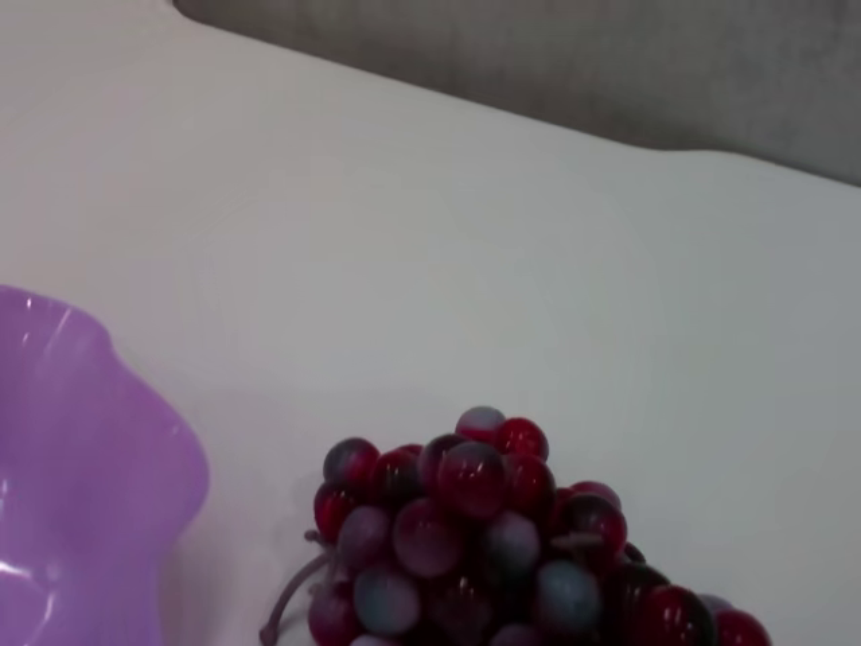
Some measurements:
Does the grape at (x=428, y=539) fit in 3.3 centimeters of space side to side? yes
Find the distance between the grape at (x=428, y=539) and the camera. ~20.5 centimeters
